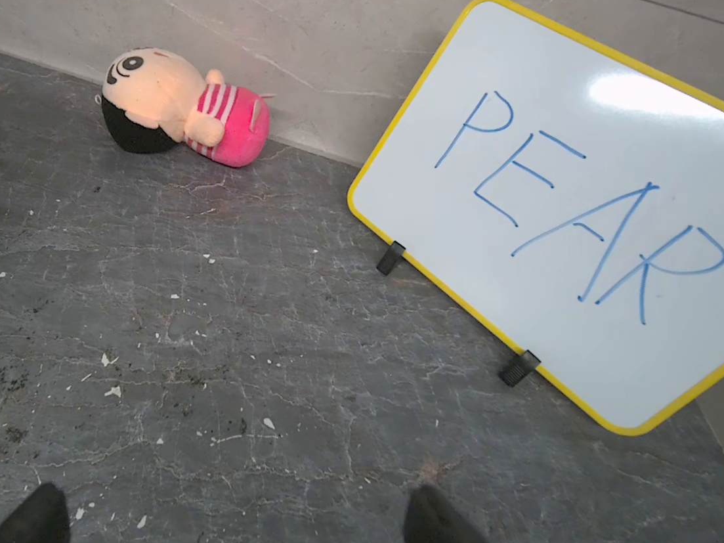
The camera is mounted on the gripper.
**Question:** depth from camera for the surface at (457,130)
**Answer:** 42.7 centimeters

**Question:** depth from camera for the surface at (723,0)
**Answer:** 50.1 centimeters

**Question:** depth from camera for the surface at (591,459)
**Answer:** 41.1 centimeters

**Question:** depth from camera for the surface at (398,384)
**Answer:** 37.9 centimeters

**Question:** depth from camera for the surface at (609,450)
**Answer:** 42.5 centimeters

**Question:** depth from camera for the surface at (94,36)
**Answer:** 46.8 centimeters

